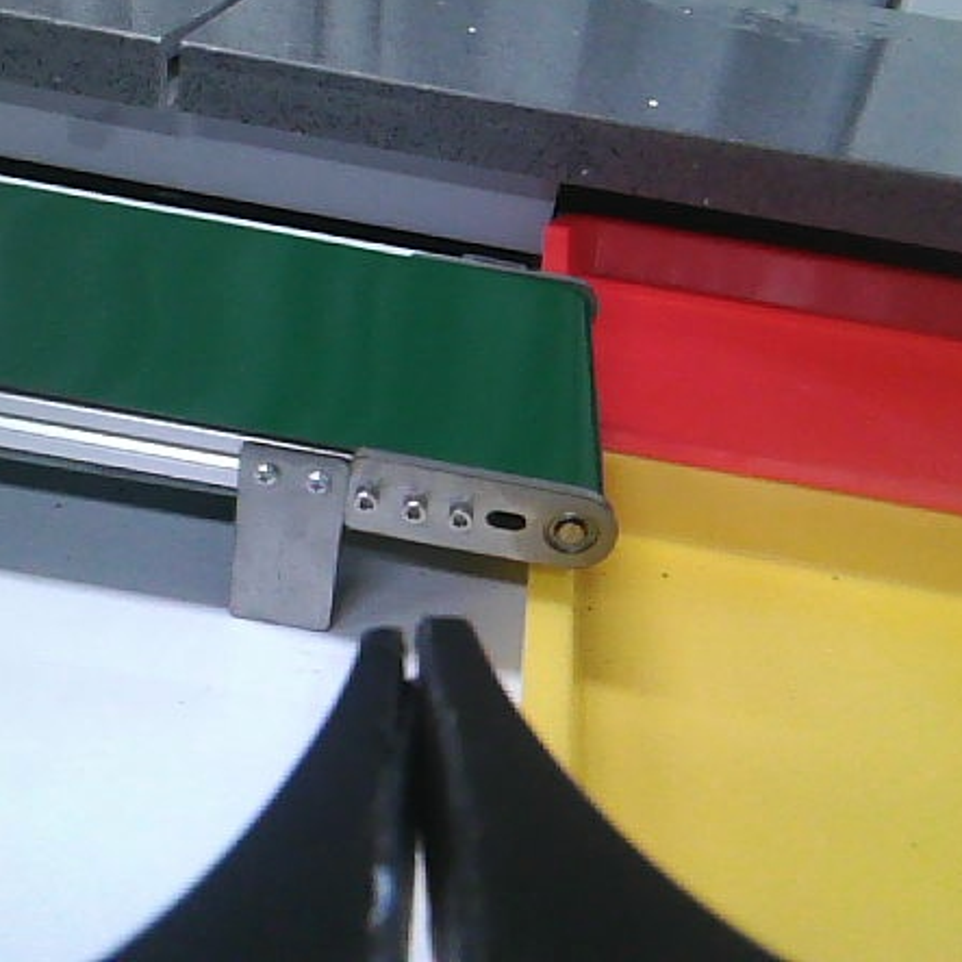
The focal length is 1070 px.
- how far is the green belt at pixel column 378, row 387 off the gripper centerline, left or right?
- I need to move sideways to line up with the green belt at pixel column 378, row 387, and the move is 14 millimetres left.
- how far is the yellow tray at pixel column 828, row 700 off the gripper centerline, left or right?
- I need to move sideways to line up with the yellow tray at pixel column 828, row 700, and the move is 134 millimetres right.
- How far does the arm still need to advance before the fingertips are even with the green belt at pixel column 378, row 387?
- The fingertips would draw level with the green belt at pixel column 378, row 387 after a forward move of 236 millimetres.
- How deep is the yellow tray at pixel column 828, row 700 relative to the fingertips, in the gripper's pointing direction?
- Ignoring sideways offset, the yellow tray at pixel column 828, row 700 is ahead of the fingertips along the gripper's pointing direction by 202 millimetres.
